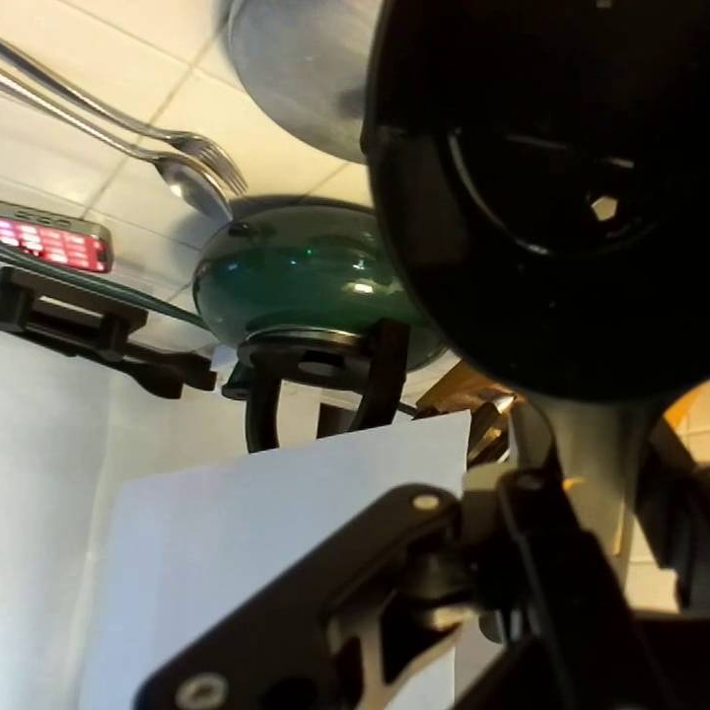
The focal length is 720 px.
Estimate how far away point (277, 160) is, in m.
0.490
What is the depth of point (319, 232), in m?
0.516
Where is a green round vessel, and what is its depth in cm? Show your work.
Pixel: (294, 272)
Endpoints: (316, 333), (332, 206)
Apparent size = √((332 - 316)² + (333 - 206)²) = 128 px
Real size ≈ 10.1 cm
Depth = focal length · real size / apparent size = 720 · 10.1 / 128 = 56.8 cm
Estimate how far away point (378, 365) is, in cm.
55.8
